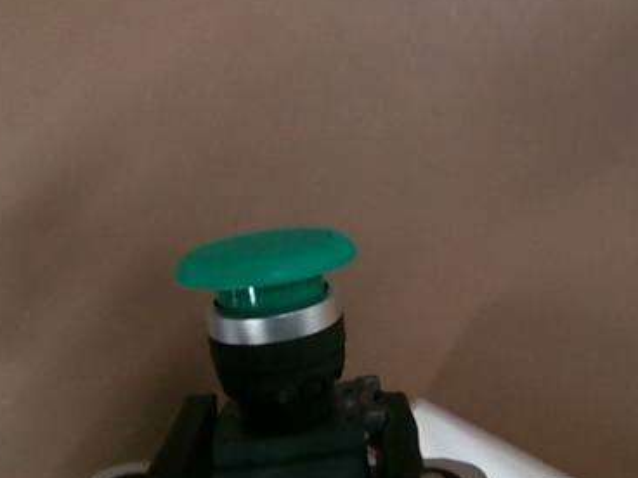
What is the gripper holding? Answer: A push button
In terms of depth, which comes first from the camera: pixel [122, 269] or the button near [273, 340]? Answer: the button near [273, 340]
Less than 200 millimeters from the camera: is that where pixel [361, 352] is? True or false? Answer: false
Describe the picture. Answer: A green-capped push button with a silver ring and black body stands between dark gripper parts in front of a plain brown surface, with something white at the lower right.
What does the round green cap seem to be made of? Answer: It seems to be made of plastic.
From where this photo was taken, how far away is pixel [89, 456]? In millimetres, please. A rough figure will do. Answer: 393 millimeters
